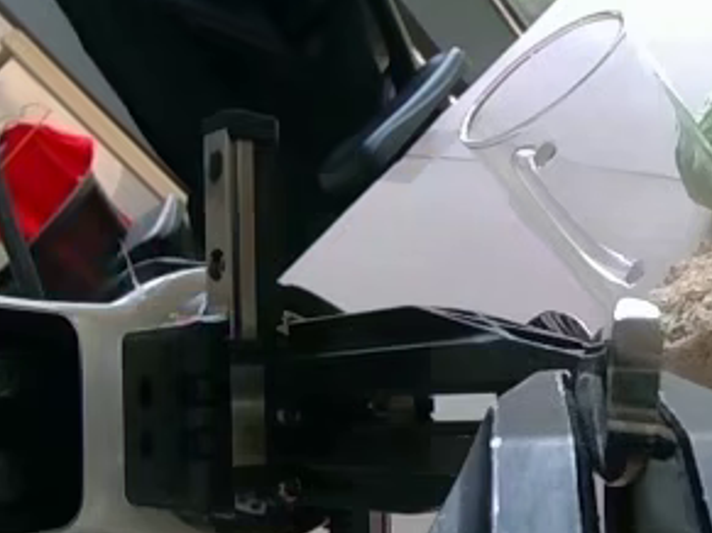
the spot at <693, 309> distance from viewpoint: 307mm
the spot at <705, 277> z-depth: 313mm
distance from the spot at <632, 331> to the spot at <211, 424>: 106mm
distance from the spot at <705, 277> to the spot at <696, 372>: 33mm
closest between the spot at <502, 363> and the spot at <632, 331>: The spot at <632, 331>
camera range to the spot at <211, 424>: 174mm
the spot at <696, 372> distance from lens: 303mm
